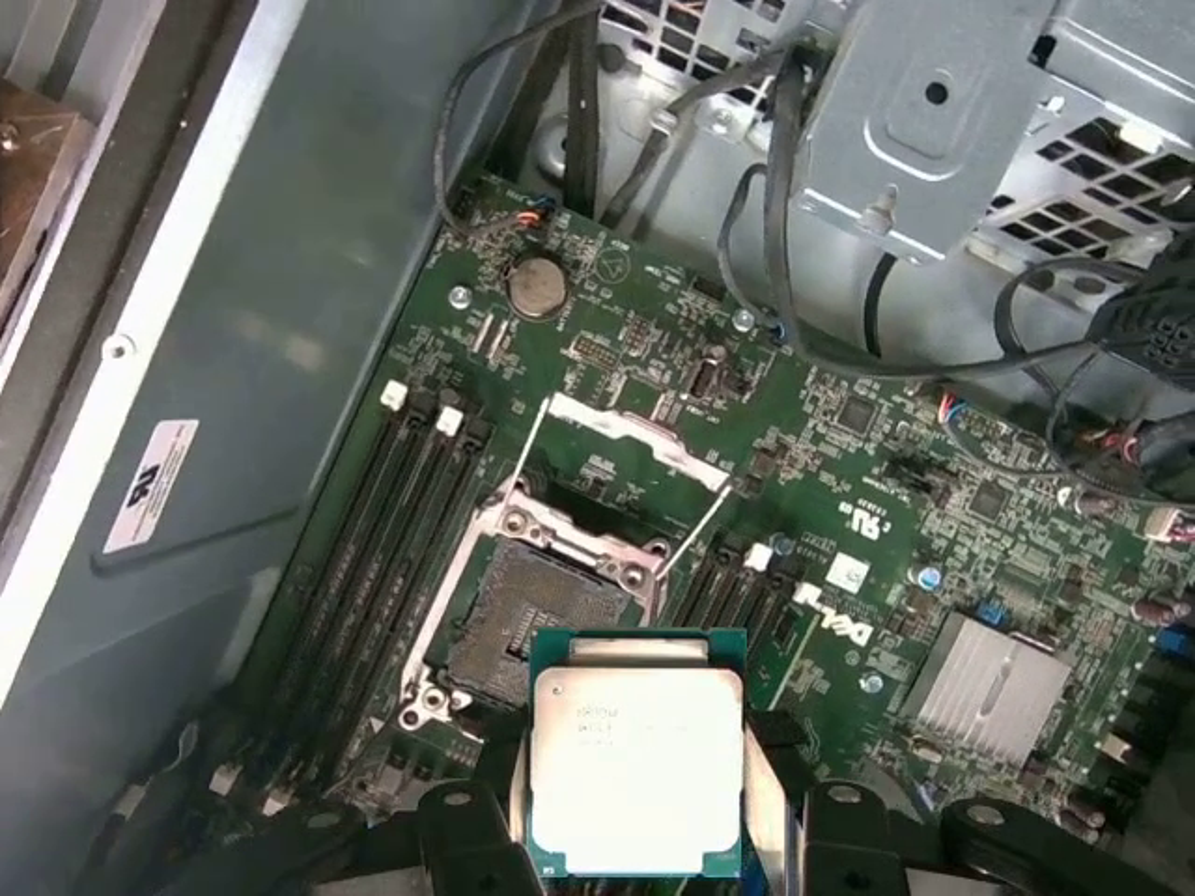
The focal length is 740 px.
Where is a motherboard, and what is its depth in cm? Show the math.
Position in the image: (587, 447)
Edge pixels: (333, 464), (1115, 827)
Apparent size = sqrt((1115 - 333)**2 + (827 - 464)**2) = 862 px
True size ~ 32.0 cm
Depth = focal length * true size / apparent size = 740 * 32.0 / 862 = 27.5 cm
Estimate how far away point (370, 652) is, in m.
0.27
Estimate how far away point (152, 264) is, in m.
0.12
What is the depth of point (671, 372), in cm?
26.7
